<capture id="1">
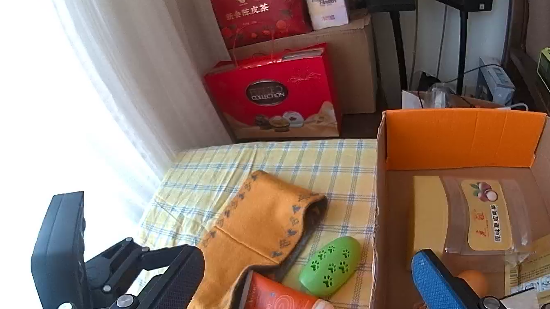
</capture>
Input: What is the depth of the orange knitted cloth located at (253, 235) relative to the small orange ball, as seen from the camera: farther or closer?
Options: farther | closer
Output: farther
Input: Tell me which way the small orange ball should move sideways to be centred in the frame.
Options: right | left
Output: left
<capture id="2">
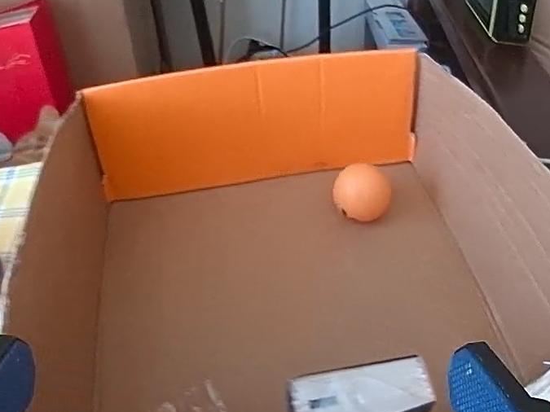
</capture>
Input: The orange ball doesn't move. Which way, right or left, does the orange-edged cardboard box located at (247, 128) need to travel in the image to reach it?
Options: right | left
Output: right
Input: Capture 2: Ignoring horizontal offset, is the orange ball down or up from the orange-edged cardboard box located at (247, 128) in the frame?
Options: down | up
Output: down
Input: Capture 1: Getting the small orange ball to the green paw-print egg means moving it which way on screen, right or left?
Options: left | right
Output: left
